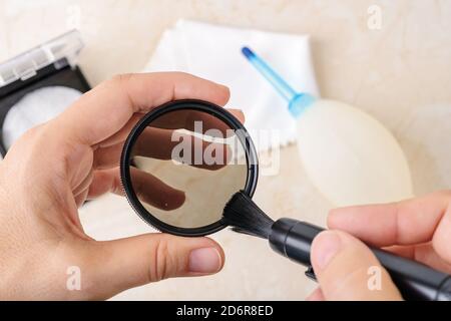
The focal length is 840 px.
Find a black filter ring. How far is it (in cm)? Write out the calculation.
Position in the image: (185, 106)
Opposite edges: (133, 209), (236, 118)
Apparent size = √((236 − 133)² + (209 − 118)²) = 137 px
Real size ≈ 5.9 cm
Depth = focal length × real size ÷ apparent size = 840 × 5.9 ÷ 137 = 36.2 cm
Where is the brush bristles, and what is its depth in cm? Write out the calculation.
Position in the image: (247, 217)
Opposite edges: (228, 202), (269, 234)
Apparent size = √((269 − 228)² + (234 − 202)²) = 52 px
Real size ≈ 2.2 cm
Depth = focal length × real size ÷ apparent size = 840 × 2.2 ÷ 52 = 35.5 cm
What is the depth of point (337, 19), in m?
0.47
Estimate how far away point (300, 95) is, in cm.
44.0
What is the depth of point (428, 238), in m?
0.35
